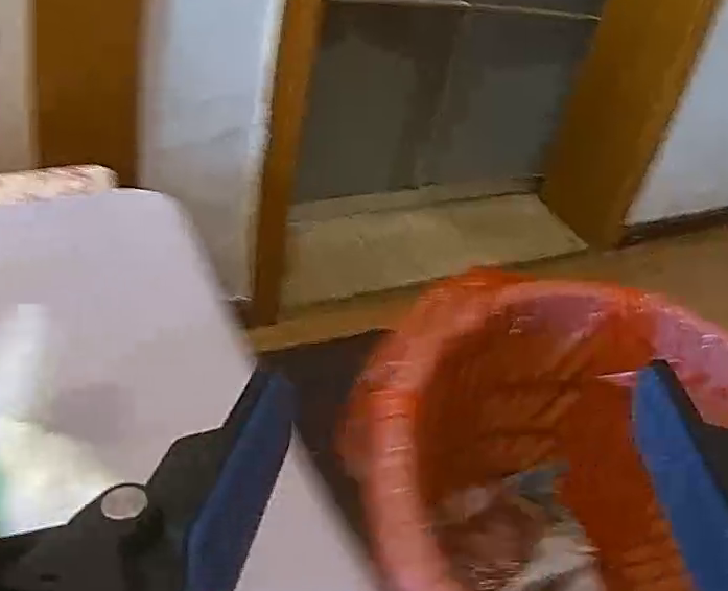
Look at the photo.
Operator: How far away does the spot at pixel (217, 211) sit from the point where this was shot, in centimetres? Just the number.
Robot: 105.0
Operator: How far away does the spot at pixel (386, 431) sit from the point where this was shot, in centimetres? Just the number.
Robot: 27.8
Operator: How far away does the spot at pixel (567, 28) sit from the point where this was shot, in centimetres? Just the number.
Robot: 147.0
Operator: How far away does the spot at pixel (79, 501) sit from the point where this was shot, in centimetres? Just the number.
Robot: 20.4
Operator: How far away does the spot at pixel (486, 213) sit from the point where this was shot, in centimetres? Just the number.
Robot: 171.4
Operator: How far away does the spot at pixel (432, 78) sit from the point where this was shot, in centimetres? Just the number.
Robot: 141.4
